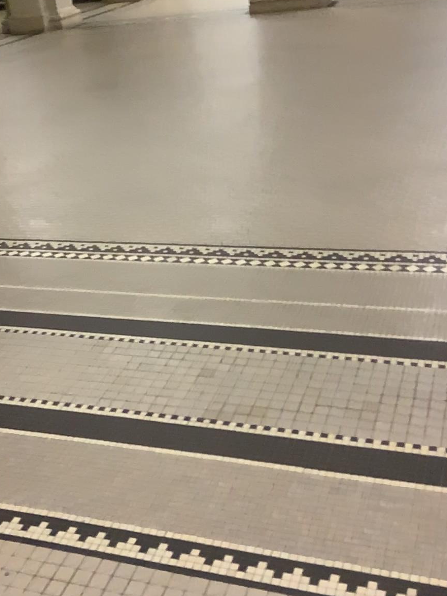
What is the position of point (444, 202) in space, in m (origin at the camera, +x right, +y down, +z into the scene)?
(1.03, -0.45, 3.86)

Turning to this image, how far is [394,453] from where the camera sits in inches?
87.4

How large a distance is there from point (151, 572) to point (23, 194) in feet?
9.93

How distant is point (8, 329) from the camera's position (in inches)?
122

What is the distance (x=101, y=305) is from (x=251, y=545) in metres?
1.48

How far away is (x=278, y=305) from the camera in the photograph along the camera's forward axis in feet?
10.0

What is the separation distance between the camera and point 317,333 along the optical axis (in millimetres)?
2835

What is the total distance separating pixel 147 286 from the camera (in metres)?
3.32

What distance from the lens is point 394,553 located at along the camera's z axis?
1.88m

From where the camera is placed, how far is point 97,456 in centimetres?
230

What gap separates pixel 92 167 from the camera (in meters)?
4.82

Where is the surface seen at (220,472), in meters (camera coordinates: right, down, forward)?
(-0.01, 0.46, 2.20)

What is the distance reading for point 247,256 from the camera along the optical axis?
11.5 ft

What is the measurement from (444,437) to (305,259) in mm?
1301

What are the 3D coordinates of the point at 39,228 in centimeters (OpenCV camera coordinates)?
(-92, -35, 403)
